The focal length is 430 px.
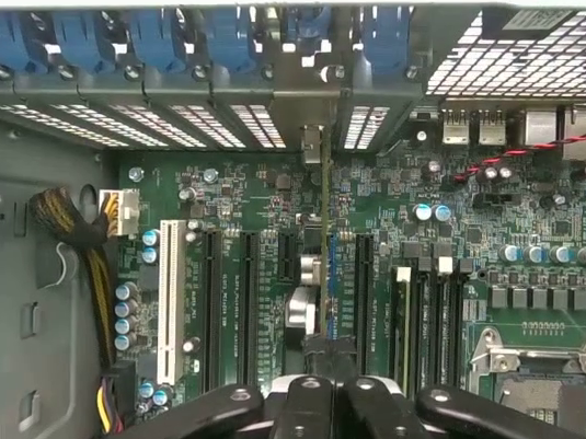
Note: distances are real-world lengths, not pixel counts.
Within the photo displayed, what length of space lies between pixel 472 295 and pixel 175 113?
17.2 cm

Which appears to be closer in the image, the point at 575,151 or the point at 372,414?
the point at 372,414

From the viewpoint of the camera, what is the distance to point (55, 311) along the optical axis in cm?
19.9

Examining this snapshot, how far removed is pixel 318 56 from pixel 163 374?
178mm

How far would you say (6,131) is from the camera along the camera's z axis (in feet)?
0.545

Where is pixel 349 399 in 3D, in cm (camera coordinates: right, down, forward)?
(1.4, 4.4, 10.5)

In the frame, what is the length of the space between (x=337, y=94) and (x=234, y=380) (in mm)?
170

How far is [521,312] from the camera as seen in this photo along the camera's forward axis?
222 millimetres

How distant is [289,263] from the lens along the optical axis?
0.755ft

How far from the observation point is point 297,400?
10.0 centimetres

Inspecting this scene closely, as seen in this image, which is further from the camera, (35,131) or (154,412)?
(154,412)

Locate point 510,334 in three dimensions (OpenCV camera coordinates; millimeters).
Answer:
(115, 61, 223)

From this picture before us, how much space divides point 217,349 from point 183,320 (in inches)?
0.96

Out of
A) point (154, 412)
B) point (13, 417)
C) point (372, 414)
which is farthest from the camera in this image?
point (154, 412)

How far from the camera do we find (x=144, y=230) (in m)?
0.238

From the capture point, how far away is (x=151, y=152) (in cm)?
23.9

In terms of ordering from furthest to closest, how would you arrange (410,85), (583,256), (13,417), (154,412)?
(154,412), (583,256), (13,417), (410,85)

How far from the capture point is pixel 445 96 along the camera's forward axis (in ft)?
0.629

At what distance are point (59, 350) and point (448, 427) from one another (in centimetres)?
18.2

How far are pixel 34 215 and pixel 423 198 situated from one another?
182mm

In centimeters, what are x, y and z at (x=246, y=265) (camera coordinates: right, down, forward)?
(-2.5, 2.5, 23.3)

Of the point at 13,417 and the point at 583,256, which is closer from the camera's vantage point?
the point at 13,417

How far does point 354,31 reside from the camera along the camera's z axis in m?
0.117
